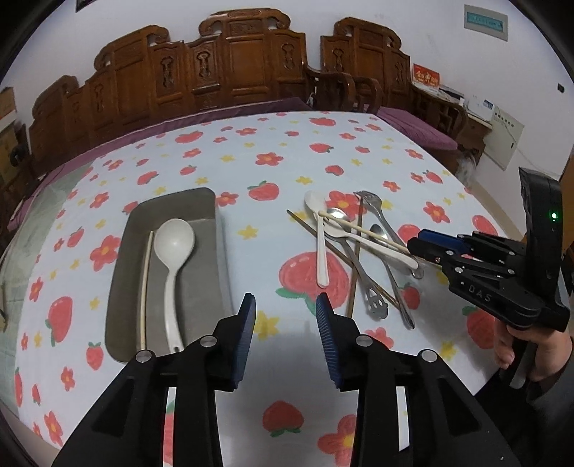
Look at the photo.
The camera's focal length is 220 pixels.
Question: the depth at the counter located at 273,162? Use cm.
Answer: 40.6

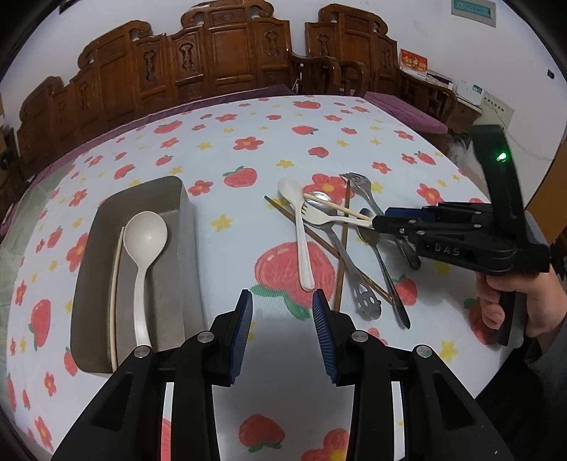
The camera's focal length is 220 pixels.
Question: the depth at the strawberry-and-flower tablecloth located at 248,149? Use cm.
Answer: 35.8

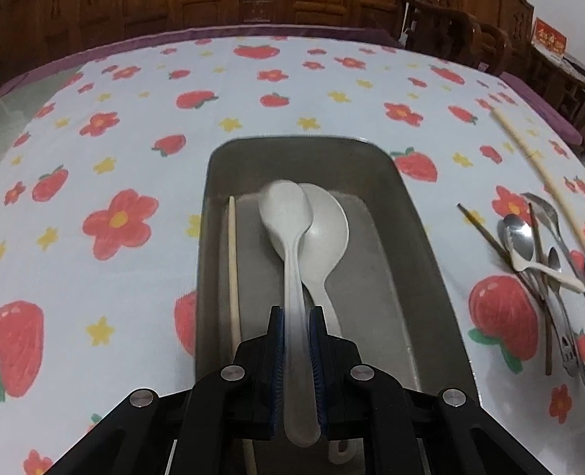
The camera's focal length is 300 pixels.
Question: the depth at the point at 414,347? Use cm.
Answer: 16.7

